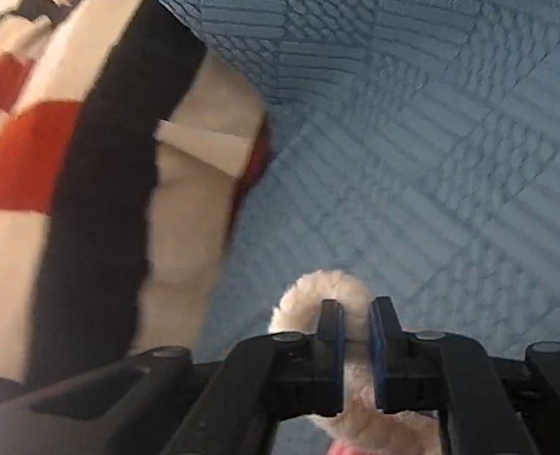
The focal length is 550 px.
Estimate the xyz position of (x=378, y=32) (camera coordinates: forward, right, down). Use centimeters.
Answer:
(31.4, 5.9, -12.0)

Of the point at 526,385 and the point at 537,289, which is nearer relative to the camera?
the point at 526,385

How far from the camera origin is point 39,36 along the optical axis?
2.007ft

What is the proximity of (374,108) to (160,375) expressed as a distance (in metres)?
0.276

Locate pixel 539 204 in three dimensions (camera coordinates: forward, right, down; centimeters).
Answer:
(21.4, 11.1, -0.9)

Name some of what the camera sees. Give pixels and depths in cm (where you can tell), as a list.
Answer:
- white ring [315, 290]
- blue cover [487, 59]: 27.4 cm

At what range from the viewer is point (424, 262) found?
247 mm

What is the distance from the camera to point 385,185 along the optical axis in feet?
0.962

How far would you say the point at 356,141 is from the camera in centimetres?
33.0

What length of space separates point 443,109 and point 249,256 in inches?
6.09

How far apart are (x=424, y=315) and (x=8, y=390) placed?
0.278 m

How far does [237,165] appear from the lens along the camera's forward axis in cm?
41.1

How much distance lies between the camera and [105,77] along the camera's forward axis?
0.409 meters

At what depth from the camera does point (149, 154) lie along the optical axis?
41.3 centimetres

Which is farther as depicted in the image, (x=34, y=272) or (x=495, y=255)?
(x=34, y=272)

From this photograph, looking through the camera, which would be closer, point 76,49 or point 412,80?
point 412,80

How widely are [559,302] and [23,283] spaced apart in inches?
13.07

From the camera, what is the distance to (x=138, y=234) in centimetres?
40.4
